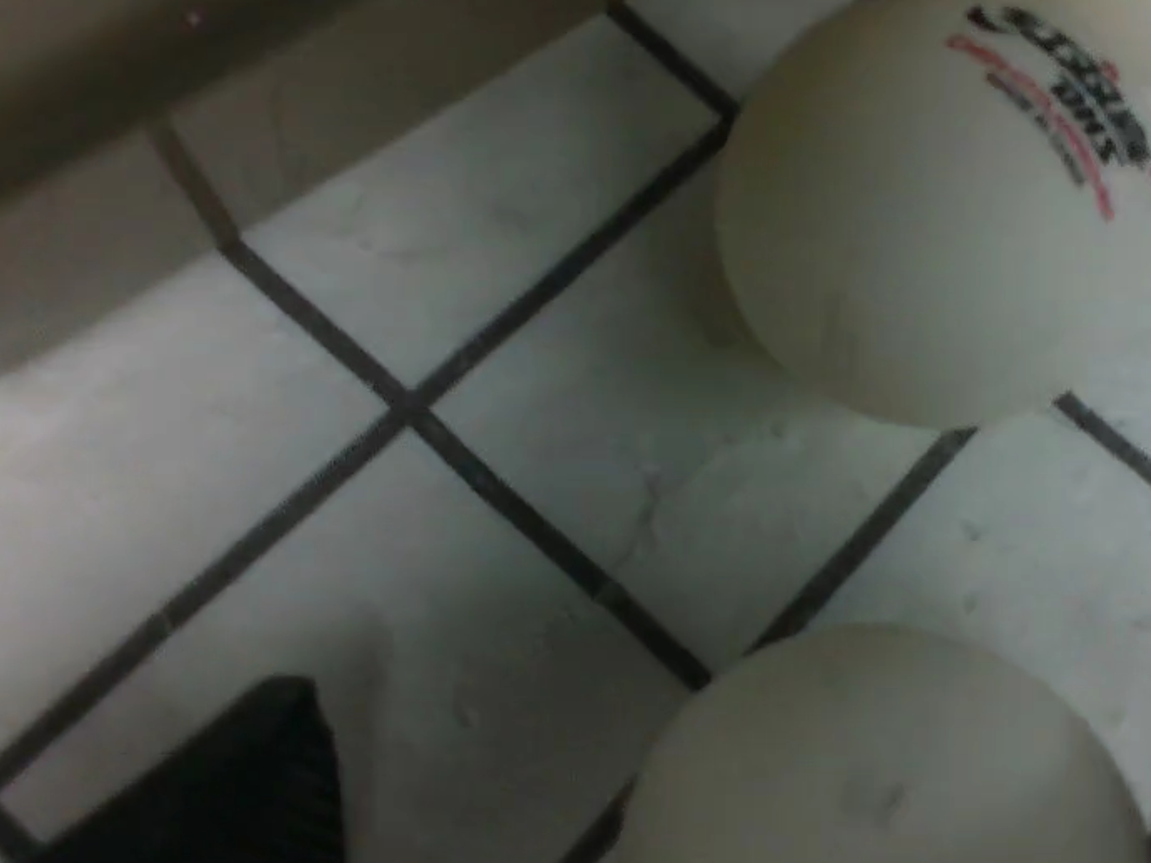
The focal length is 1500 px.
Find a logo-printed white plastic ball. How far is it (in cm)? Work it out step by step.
Pixel: (948, 199)
Edge pixels: (797, 375), (1078, 42)
Size in pixels = sqrt((1078 - 797)^2 + (375 - 42)^2) = 436 px
Physical size: about 3.7 cm
Distance from the camera = focal length * physical size / size in pixels = 1500 * 3.7 / 436 = 12.7 cm
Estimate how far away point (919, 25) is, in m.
0.12
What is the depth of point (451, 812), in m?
0.13
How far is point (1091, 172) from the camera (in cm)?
12.1
